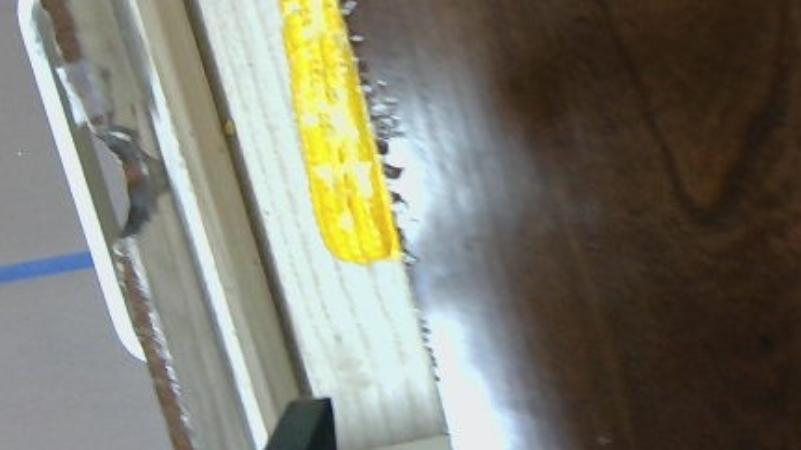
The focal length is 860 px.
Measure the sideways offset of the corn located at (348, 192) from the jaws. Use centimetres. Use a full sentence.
The left/right gap between the gripper fingers and the corn located at (348, 192) measures 8.0 centimetres to the left.
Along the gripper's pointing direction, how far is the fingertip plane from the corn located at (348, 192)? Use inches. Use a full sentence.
Along the tool axis, the corn located at (348, 192) sits beyond the tool tip by 6.5 inches.
